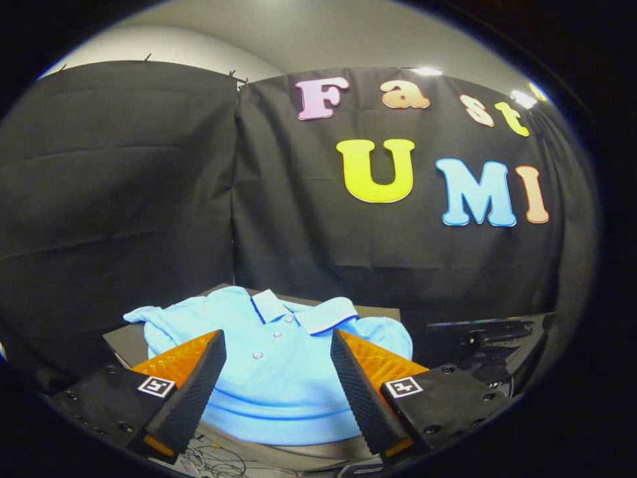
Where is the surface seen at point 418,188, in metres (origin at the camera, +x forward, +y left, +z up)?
(0.804, -0.414, 0.237)

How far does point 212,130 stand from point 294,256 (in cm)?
80.5

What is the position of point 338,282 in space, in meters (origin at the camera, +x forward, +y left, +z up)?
(0.902, -0.089, -0.209)

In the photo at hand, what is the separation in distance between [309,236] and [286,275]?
0.747 feet

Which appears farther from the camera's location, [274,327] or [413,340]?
[413,340]

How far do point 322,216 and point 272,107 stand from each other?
28.88 inches

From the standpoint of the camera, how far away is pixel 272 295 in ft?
1.089

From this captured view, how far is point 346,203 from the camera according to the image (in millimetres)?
891

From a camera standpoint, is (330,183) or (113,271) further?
(330,183)

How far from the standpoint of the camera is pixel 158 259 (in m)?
0.647

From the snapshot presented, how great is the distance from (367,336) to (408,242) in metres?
0.665

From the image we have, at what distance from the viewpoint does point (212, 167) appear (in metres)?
0.853

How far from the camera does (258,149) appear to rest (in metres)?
0.931

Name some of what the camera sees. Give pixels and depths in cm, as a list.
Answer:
- blue shirt (279, 372): 16.1 cm

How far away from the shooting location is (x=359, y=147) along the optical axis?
2.884ft

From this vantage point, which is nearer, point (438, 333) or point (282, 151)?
point (438, 333)

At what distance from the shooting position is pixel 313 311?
0.265 meters

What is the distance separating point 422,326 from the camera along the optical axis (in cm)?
78.7
